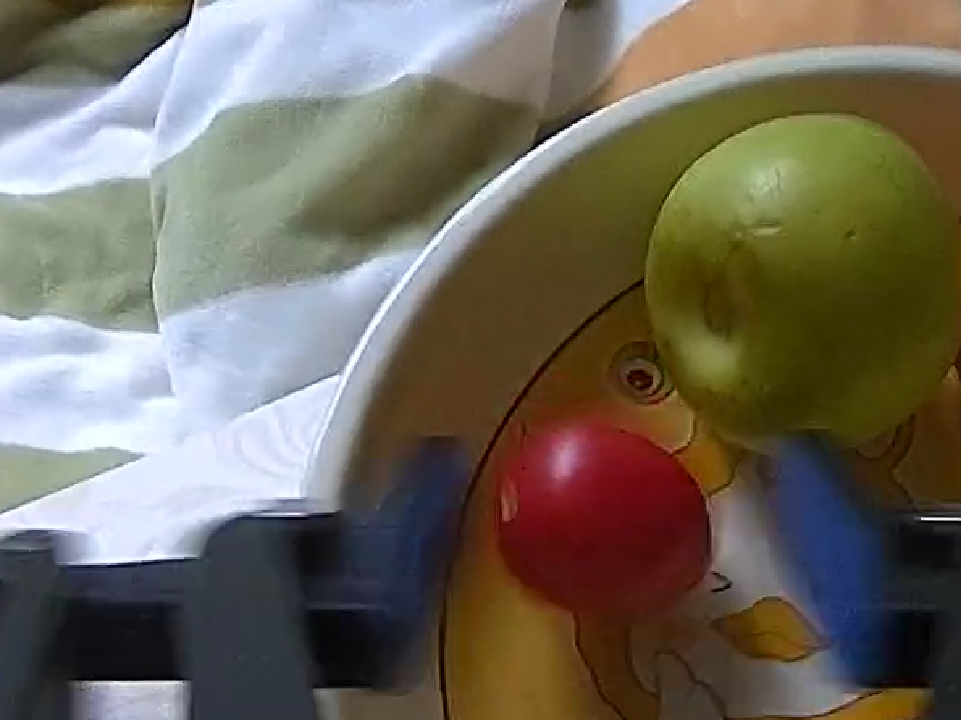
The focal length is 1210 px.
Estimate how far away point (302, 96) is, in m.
0.397
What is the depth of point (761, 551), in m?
0.183
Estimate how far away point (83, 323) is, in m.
0.391
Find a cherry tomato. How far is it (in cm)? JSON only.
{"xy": [601, 517], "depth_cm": 15.3}
